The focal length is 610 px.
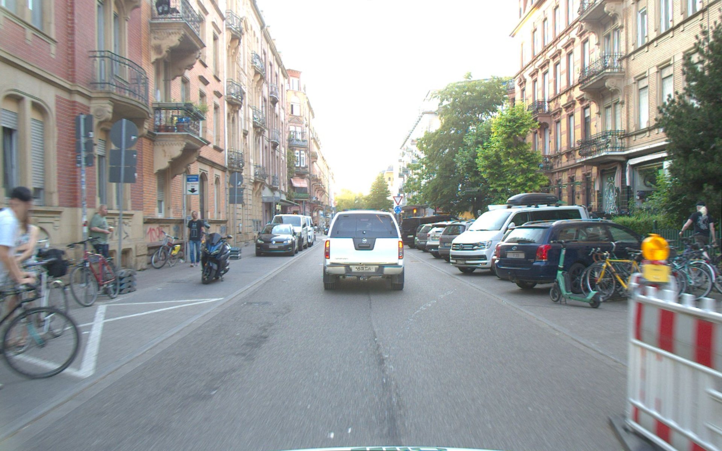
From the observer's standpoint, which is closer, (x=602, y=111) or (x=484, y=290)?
(x=484, y=290)

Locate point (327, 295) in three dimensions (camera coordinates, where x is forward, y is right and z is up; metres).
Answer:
(12.82, -0.83, -1.49)

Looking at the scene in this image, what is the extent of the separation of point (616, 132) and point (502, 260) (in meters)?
20.3

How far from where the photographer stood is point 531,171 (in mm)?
35733

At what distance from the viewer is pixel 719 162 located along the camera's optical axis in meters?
15.5

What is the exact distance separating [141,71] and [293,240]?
12.3m

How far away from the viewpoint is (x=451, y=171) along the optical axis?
4725 centimetres

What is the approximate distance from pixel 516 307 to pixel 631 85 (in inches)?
854

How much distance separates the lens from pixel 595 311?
401 inches

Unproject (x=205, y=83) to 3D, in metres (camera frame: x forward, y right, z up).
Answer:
(27.48, -7.32, 5.95)

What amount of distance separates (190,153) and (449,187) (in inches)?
1076

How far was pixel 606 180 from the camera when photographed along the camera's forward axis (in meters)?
32.1

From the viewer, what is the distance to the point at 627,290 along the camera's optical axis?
11.2 meters

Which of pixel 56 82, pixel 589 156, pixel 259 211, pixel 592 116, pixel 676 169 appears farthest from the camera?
pixel 259 211

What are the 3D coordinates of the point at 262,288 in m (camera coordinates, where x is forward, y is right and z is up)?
(14.16, -2.44, -1.48)

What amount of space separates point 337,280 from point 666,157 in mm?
11650

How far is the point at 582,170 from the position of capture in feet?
116

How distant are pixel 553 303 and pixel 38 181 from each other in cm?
1102

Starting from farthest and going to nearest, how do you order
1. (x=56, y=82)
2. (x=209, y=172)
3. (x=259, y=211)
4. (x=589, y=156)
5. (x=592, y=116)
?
(x=259, y=211), (x=592, y=116), (x=589, y=156), (x=209, y=172), (x=56, y=82)

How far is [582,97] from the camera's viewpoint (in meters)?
34.7

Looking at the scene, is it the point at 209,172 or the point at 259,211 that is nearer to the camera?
the point at 209,172

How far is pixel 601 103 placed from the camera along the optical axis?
106 feet

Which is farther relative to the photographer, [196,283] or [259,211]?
[259,211]
